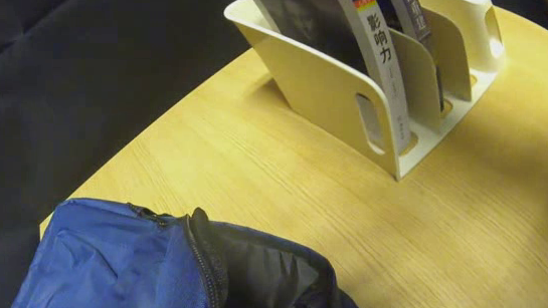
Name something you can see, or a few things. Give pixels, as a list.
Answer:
- pale wooden bench [462,252]

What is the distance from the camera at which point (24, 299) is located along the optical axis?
0.24m

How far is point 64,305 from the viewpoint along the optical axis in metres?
0.24

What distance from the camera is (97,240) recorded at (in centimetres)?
28.8

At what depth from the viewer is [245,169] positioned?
432 mm

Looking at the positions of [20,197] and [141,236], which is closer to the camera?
[141,236]

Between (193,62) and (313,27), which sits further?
(193,62)

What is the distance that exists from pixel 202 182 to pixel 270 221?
0.13 metres

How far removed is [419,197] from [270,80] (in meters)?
0.34

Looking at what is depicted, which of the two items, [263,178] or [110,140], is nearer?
[263,178]

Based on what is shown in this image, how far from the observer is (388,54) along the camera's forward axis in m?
0.27

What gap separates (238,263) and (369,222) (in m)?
0.15

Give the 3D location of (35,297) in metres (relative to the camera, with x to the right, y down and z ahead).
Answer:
(-0.255, 0.178, 0.247)

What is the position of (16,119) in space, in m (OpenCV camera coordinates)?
(-0.414, -0.090, 0.412)

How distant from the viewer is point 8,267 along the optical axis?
45.8 cm

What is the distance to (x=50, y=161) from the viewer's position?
0.49 m

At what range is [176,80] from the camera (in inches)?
22.64

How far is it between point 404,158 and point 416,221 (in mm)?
76
